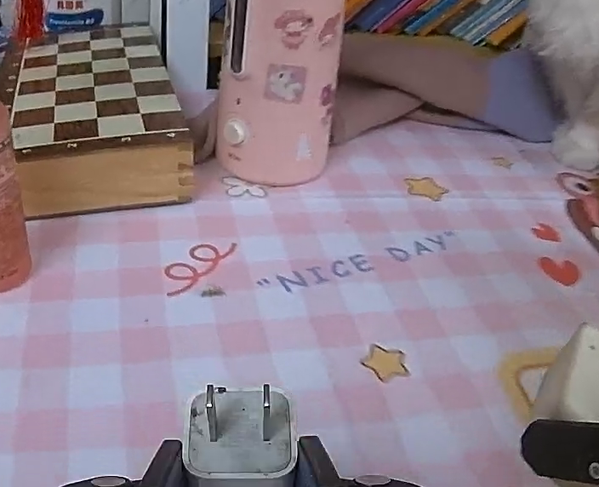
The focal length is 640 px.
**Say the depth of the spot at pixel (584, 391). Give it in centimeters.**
Roughly 19.0 centimeters from the viewpoint.

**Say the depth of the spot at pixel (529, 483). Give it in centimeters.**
Roughly 27.9 centimeters from the viewpoint.

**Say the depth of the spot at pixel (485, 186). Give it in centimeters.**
Roughly 51.2 centimeters from the viewpoint.

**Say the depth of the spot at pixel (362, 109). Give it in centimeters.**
Roughly 54.8 centimeters from the viewpoint.

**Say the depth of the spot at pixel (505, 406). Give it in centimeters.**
Roughly 31.8 centimeters from the viewpoint.

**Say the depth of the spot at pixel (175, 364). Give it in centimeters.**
Roughly 31.5 centimeters from the viewpoint.

